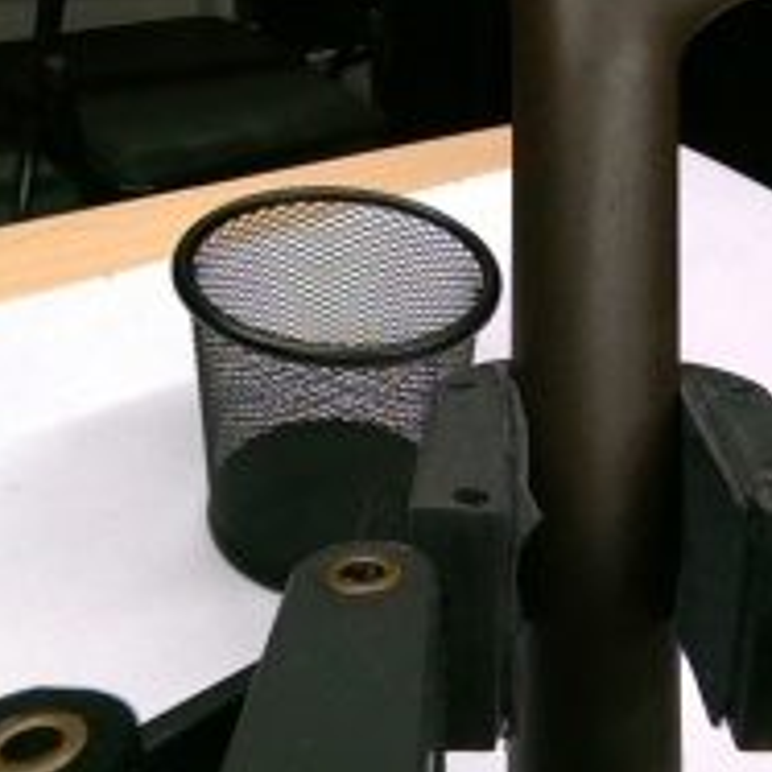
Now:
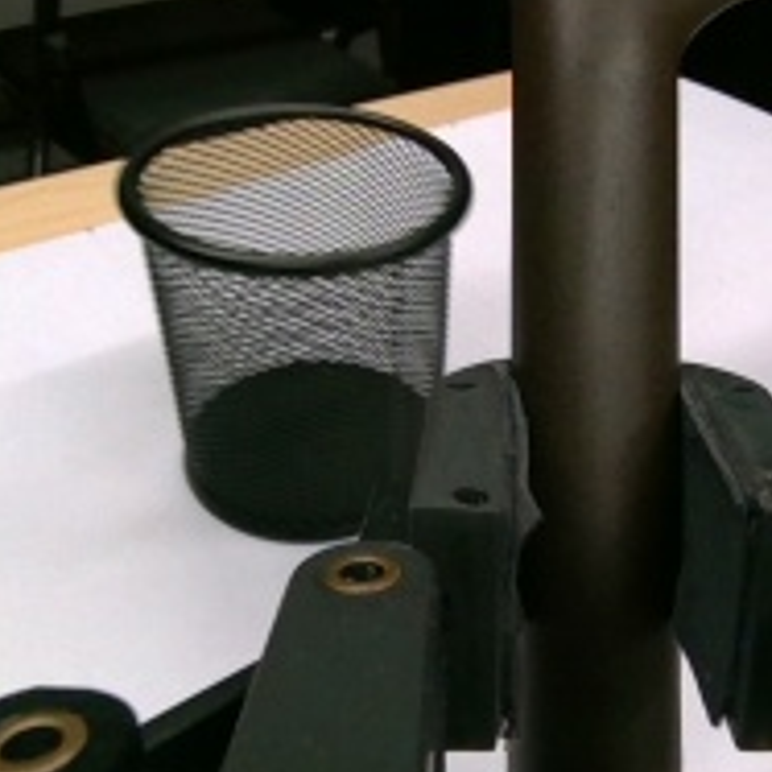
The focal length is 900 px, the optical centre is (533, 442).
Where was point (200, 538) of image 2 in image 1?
[225, 593]
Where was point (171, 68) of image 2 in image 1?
[165, 91]
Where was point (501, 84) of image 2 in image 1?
[501, 139]
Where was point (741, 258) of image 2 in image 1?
[729, 326]
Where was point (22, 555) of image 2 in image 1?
[54, 604]
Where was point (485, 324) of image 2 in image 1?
hidden
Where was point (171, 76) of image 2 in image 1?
[165, 99]
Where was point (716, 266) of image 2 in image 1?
[706, 334]
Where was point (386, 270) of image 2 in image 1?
[423, 359]
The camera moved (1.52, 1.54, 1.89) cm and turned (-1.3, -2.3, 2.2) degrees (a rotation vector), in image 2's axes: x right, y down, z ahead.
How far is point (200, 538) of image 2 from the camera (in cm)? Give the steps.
Same point in image 1: (225, 593)
Lens distortion: small
Without the rotation = (225, 593) rotated by (1.3, 2.3, -2.2) degrees = (271, 581)
Disparity in x = 271 - 200 = 71 px
Pixels from centre = 271 - 533 = -262 px
Depth = (focal length * move right - pixels from centre * move ahead) / disparity = (900 * 1.52 - (-262) * 1.89) / 71 = (1368 - (-495.18)) / 71 = 1863.18 / 71 = 26.2 cm
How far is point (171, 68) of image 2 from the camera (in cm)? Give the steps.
Same point in image 1: (165, 91)
Lens distortion: small
Without the rotation = (165, 91) rotated by (1.3, 2.3, -2.2) degrees = (190, 87)
Disparity in x = 190 - 171 = 19 px
Pixels from centre = 190 - 533 = -343 px
Depth = (focal length * move right - pixels from centre * move ahead) / disparity = (900 * 1.52 - (-343) * 1.89) / 19 = (1368 - (-648.27)) / 19 = 2016.27 / 19 = 106.1 cm
